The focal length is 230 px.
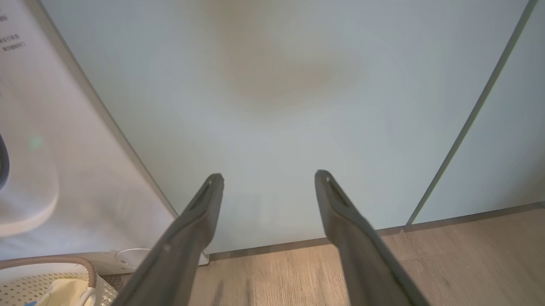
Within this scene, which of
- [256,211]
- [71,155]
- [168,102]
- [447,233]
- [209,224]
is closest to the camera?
[209,224]

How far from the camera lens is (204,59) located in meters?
0.184

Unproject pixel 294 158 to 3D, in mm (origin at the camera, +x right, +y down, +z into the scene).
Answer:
(28, 8, 281)

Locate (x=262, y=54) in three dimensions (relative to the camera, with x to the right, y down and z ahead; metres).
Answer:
(-0.009, -0.083, 0.188)

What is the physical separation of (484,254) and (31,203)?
2.709 ft

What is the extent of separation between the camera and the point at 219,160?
266 mm

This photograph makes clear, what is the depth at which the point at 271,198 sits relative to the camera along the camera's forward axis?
33.3 centimetres

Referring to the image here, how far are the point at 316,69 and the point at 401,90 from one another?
3.83 inches

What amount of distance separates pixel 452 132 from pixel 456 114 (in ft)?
0.098

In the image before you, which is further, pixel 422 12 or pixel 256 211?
pixel 256 211

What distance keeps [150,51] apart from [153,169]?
0.468ft

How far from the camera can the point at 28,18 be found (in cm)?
14.5

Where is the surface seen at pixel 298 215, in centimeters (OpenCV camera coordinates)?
(4.2, 10.6, 37.5)

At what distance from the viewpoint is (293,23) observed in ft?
0.570

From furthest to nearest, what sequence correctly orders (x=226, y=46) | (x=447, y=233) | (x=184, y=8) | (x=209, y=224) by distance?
(x=447, y=233) > (x=226, y=46) > (x=184, y=8) > (x=209, y=224)

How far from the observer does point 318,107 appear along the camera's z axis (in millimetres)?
233

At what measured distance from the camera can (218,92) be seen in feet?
0.676

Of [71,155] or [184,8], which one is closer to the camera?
[184,8]

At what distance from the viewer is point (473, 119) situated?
262 mm

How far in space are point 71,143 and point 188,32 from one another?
17.4 centimetres

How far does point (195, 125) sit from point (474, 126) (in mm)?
334

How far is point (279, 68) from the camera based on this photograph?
0.198m

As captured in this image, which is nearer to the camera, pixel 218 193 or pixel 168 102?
pixel 218 193
